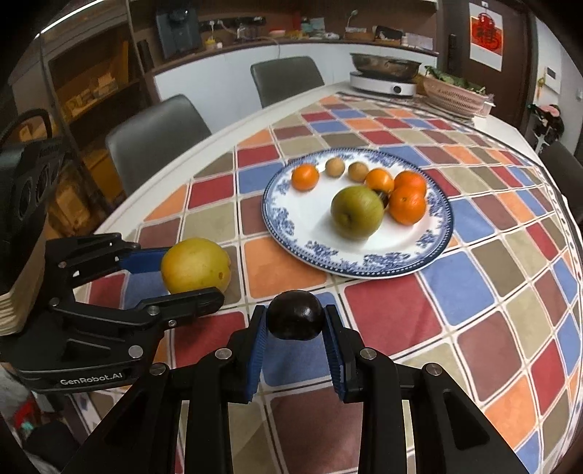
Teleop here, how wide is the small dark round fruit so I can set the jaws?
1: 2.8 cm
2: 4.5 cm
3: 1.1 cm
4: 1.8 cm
1
